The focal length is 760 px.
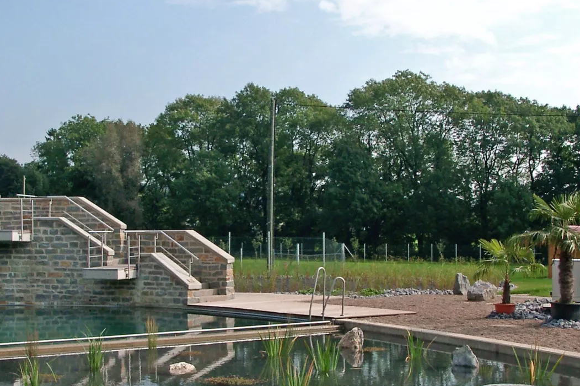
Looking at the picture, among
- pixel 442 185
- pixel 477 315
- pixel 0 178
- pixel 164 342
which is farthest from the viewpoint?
pixel 0 178

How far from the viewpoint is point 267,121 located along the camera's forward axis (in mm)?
46620

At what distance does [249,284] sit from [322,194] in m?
24.4

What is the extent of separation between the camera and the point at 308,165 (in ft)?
156

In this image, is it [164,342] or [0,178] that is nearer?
[164,342]

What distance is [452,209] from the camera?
42.7 m

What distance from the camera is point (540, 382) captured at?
8688mm

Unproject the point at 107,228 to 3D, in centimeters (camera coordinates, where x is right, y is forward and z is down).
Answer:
(-470, 1935, 91)

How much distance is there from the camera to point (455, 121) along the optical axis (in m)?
44.7

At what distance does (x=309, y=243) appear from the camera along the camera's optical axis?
29.6 meters

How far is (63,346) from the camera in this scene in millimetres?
10716

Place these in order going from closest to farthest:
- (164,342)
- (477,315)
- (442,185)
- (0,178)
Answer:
(164,342), (477,315), (442,185), (0,178)

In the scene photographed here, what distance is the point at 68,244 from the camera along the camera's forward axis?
58.5ft

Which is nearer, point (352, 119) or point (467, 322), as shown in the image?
point (467, 322)

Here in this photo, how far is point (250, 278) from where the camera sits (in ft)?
71.1

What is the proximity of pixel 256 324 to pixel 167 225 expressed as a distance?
32643 millimetres

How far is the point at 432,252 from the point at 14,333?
2863 centimetres

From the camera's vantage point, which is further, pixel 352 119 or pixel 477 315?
pixel 352 119

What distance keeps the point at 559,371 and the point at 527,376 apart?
19.4 inches

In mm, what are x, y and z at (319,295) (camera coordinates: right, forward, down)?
(695, 17823, 2435)

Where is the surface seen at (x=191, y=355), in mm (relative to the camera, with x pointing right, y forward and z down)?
(-1402, 10600, 2312)

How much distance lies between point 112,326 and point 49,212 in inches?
256

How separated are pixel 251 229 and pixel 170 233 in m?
26.6
